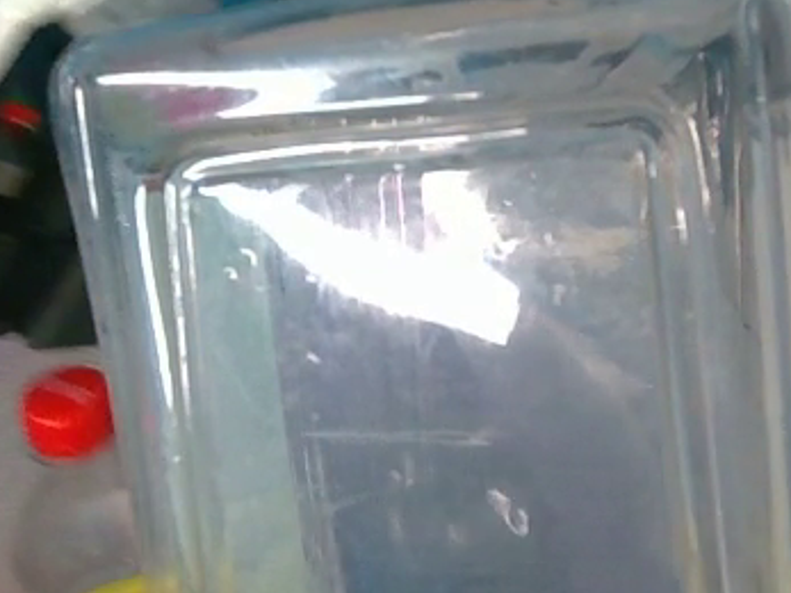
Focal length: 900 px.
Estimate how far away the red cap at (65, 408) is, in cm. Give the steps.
Physical size ≈ 2.9 cm
Opposite edges: (60, 370), (73, 459)
Apparent size = sqrt((73 - 60)^2 + (459 - 370)^2) = 90 px
Depth = focal length * physical size / apparent size = 900 * 2.9 / 90 = 29.0 cm
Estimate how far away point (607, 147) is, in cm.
6.7
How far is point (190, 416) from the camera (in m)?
0.070
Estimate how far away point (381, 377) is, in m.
0.069
